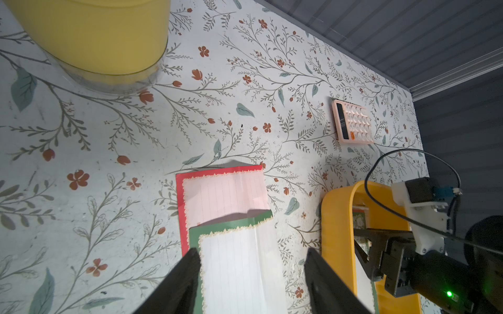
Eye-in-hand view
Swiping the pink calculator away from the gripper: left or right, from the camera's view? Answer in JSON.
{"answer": "right"}
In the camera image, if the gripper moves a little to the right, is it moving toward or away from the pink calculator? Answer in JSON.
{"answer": "toward"}
